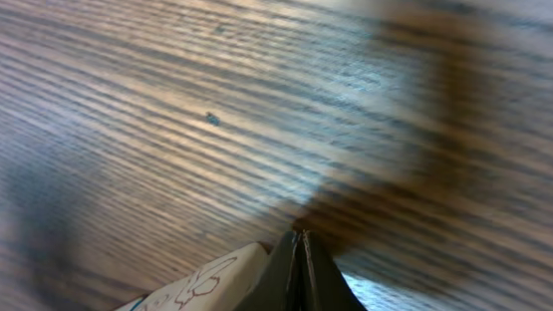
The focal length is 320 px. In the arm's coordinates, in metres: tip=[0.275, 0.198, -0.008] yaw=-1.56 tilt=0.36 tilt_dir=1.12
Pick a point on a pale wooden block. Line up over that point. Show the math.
Pale wooden block: pixel (215, 287)
Going straight down, the gripper lands at: (301, 242)
Gap right in the picture ≈ -0.020 m
Gap up in the picture ≈ -0.009 m
Picture right, in the arm's axes = (cos(yaw), sin(yaw)) = (cos(-1.56), sin(-1.56)) = (0.011, -1.000)
Picture up, in the arm's axes = (-sin(yaw), cos(yaw)) = (1.000, 0.011)
Move = gap right · picture right + gap up · picture up = -0.020 · (0.011, -1.000) + (-0.009) · (1.000, 0.011) = (-0.009, 0.020) m
Goal = tip + move = (0.275, 0.198) + (-0.009, 0.020) = (0.266, 0.218) m
Distance to move = √((-0.009)² + 0.020²) = 0.022 m
Lined up before moving (within 0.02 m)? 0.022 ≥ 0.02, so no
